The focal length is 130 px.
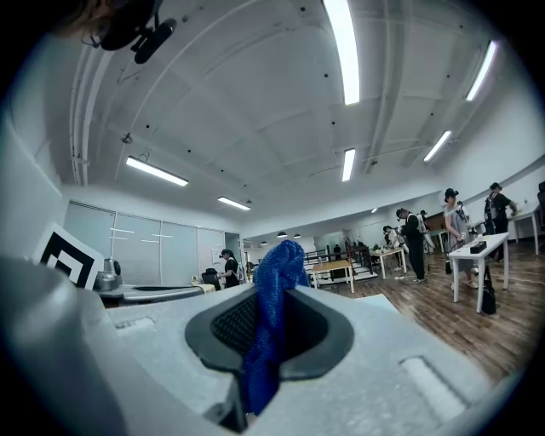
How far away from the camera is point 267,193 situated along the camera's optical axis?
5.035 metres

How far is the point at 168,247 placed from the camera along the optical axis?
2527 mm

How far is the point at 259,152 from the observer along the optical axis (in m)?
2.880

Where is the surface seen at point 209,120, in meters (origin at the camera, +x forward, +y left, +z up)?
(1.831, 1.171, 1.797)

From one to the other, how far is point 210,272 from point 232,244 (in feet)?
5.899

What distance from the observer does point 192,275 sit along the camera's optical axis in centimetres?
288.2

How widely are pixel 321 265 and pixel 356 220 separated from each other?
3.297 metres

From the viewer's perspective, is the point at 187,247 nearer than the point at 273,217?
Yes

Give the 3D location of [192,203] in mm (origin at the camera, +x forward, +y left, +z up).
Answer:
(3464, 2464, 470)

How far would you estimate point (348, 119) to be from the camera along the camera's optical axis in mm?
2001

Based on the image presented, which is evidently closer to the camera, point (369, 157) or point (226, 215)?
point (369, 157)

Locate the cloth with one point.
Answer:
(270, 315)

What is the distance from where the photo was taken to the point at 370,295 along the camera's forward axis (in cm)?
214.2

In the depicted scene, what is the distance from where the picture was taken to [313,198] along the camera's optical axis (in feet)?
14.309

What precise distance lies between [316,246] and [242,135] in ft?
17.912

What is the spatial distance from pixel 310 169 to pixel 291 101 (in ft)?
7.180

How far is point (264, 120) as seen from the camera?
6.737 ft

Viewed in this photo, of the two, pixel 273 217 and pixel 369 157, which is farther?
pixel 273 217
